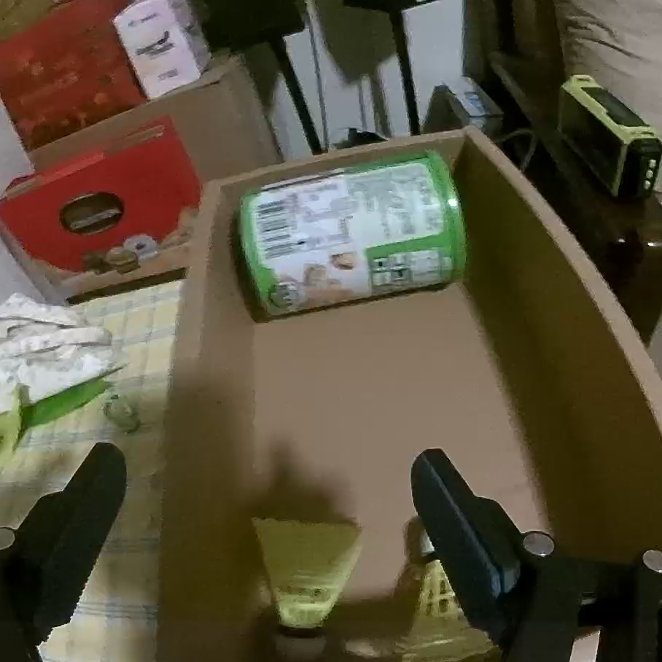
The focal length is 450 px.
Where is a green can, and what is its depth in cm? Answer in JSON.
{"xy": [359, 232], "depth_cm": 27.7}
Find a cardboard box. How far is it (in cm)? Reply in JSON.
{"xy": [160, 34], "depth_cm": 56.0}
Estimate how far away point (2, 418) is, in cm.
36.9
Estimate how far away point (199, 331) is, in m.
0.249
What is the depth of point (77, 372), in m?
0.347
